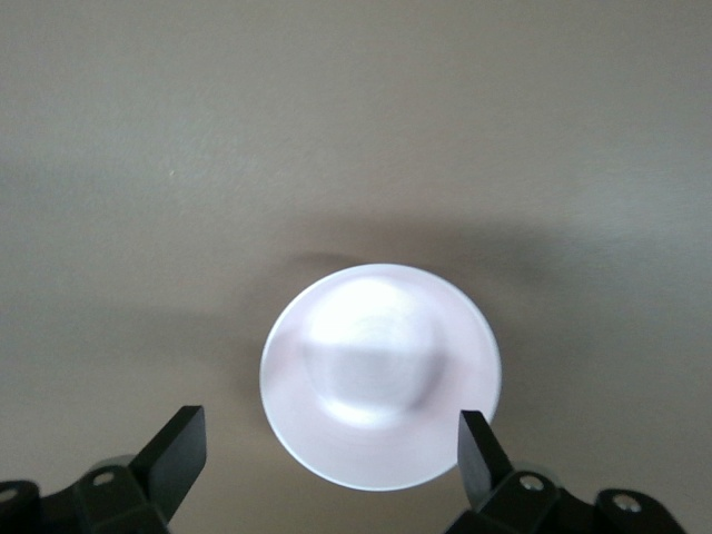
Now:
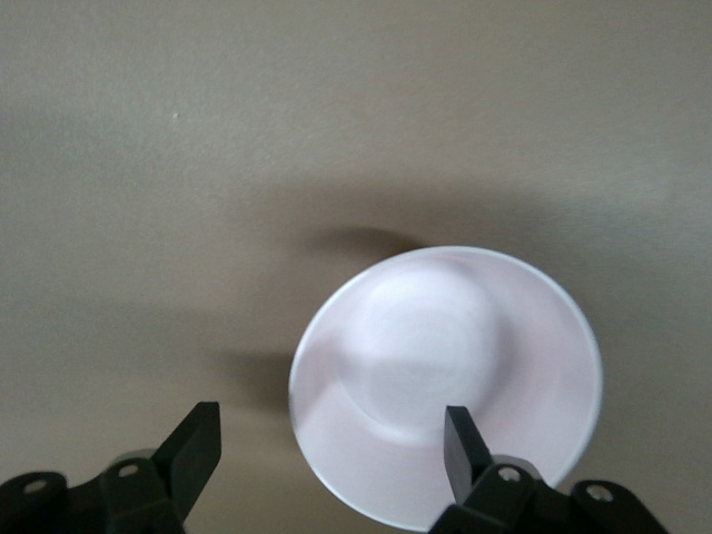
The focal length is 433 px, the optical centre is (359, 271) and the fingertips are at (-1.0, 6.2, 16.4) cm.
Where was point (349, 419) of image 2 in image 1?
[312, 404]
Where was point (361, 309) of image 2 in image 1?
[318, 313]
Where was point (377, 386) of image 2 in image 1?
[334, 377]
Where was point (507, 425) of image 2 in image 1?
[443, 407]
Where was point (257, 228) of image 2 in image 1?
[237, 256]
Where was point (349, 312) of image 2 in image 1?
[309, 315]
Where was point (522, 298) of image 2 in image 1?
[445, 308]
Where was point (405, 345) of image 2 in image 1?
[356, 343]
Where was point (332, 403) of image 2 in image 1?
[297, 390]
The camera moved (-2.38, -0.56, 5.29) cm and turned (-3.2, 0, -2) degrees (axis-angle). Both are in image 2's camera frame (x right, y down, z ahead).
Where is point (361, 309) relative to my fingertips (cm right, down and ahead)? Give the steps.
In image 1: (318, 313)
Lens distortion: small
Without the rotation = (318, 313) rotated by (3.2, 0, 2) degrees = (317, 287)
Disparity in x = 317 - 361 = -44 px
Pixels from centre = 317 - 359 = -42 px
Depth = (focal length * move right - pixels from centre * move ahead) / disparity = (433 * (-2.38) - (-42) * 5.29) / (-44) = (-1030.54 - (-222.18)) / (-44) = -808.36 / (-44) = 18.4 cm
Right of the camera = (x - centre x) * depth / focal length = (361 - 359) * 18.4 / 433 = 0.1 cm
Down from the camera = (y - centre y) * depth / focal length = (309 - 271) * 18.4 / 433 = 1.6 cm
Offset = (right, down, depth) - fingertips = (0.1, 1.6, 18.4) - (-1.0, 6.2, 16.4) = (1.1, -4.6, 2.0) cm
Would closing now pinch that exact spot? no
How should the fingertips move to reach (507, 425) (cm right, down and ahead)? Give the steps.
In image 1: (443, 407)
Lens distortion: small
Without the rotation = (443, 407) rotated by (3.2, 0, 2) degrees = (437, 384)
Disparity in x = 437 - 507 = -70 px
Pixels from centre = 437 - 359 = 78 px
Depth = (focal length * move right - pixels from centre * move ahead) / disparity = (433 * (-2.38) - 78 * 5.29) / (-70) = (-1030.54 - 412.62) / (-70) = -1443.16 / (-70) = 20.6 cm
Right of the camera = (x - centre x) * depth / focal length = (507 - 359) * 20.6 / 433 = 7.0 cm
Down from the camera = (y - centre y) * depth / focal length = (425 - 271) * 20.6 / 433 = 7.3 cm
Offset = (right, down, depth) - fingertips = (7.0, 7.3, 20.6) - (-1.0, 6.2, 16.4) = (8.0, 1.1, 4.2) cm
Would closing now pinch that exact spot? no
